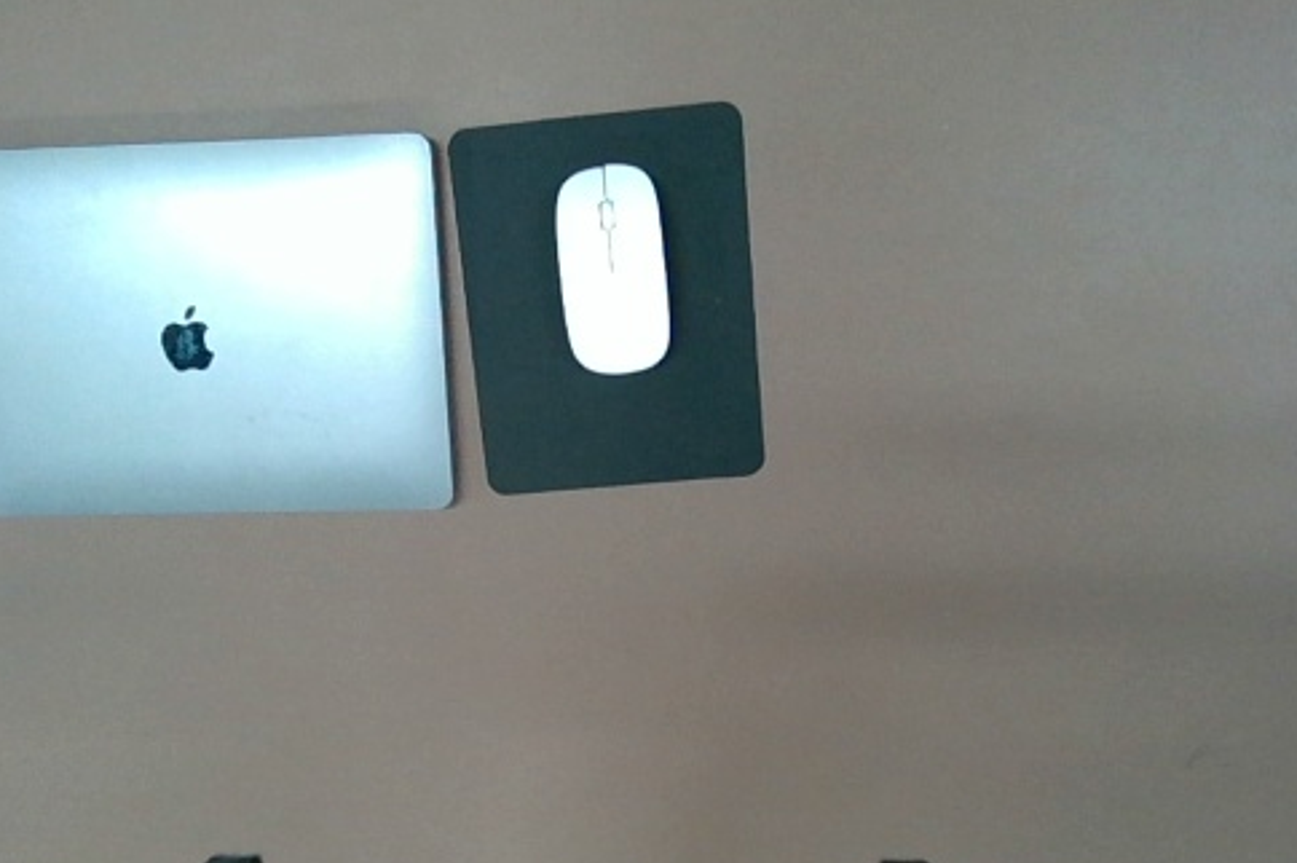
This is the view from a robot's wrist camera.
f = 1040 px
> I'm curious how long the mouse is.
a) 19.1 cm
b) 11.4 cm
b
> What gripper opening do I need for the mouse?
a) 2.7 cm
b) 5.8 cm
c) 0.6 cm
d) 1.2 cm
b
